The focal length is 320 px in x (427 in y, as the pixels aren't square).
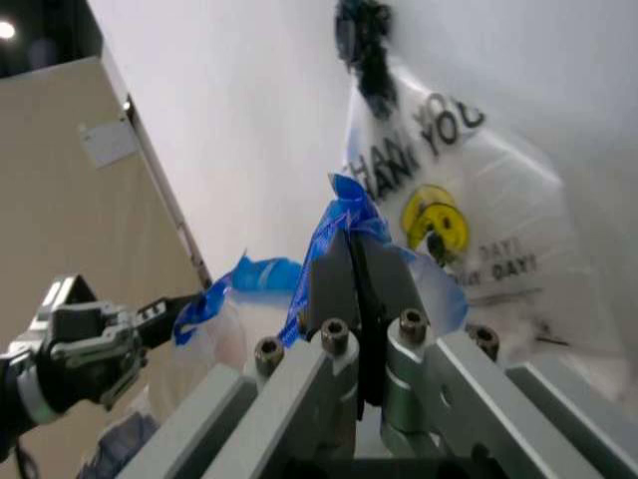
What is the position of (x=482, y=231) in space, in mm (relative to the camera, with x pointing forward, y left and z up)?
(371, -192, 10)

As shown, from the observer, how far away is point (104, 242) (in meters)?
2.046

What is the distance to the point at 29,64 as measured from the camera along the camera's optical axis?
3.710 meters

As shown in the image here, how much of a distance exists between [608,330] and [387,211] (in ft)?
0.853

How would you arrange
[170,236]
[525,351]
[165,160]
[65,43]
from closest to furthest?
[525,351]
[165,160]
[170,236]
[65,43]

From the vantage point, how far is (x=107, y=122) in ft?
7.278

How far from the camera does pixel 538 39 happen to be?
32.7cm

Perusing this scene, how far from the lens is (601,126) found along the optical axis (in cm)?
31.5

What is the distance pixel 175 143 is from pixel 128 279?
1.490 metres

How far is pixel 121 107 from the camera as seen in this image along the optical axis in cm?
231.1

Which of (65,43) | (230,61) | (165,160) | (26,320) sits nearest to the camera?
(230,61)

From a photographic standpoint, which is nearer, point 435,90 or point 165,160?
point 435,90

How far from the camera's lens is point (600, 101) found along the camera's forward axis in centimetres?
31.1

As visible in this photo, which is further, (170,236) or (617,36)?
(170,236)

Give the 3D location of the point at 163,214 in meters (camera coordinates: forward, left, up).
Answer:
(2.326, 1.100, 0.151)

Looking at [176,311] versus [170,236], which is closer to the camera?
[176,311]

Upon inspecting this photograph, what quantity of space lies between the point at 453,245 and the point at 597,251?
14.6cm

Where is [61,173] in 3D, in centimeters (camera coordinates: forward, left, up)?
(199.1, 158.9, 32.1)

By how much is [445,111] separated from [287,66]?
29.8 centimetres

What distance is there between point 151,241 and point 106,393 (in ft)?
7.053

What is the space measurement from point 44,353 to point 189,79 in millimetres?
623

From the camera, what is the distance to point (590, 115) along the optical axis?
0.318 metres

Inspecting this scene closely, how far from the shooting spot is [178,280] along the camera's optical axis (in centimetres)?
228.5
